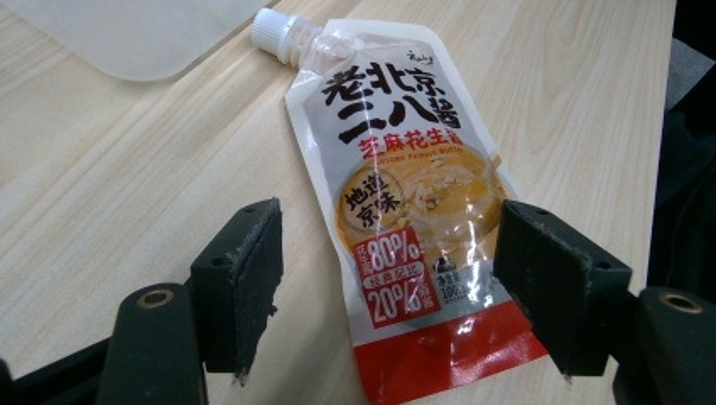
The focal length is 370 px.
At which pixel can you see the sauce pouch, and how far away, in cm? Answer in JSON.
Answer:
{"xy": [406, 203], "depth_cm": 13.2}

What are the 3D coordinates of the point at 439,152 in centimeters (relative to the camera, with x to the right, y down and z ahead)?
(3.3, -1.9, 14.4)

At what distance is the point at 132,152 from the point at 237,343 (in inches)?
4.12

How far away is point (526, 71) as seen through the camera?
0.205 meters

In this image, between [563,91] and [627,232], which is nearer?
[627,232]

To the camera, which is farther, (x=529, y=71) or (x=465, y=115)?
(x=529, y=71)

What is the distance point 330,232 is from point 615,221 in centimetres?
13.9

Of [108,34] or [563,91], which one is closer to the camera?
[108,34]

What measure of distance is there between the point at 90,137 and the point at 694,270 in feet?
1.021

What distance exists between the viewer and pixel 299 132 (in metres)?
0.150

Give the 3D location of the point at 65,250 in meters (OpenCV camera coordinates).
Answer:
(-0.096, 0.016, 0.119)

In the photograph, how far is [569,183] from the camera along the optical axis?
17.7cm

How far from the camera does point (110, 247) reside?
0.403 ft

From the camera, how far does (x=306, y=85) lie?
0.157 meters

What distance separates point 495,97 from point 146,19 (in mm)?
170

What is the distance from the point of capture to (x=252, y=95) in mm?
159

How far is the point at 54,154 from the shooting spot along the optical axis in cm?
13.1

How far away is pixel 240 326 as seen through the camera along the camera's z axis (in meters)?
0.068
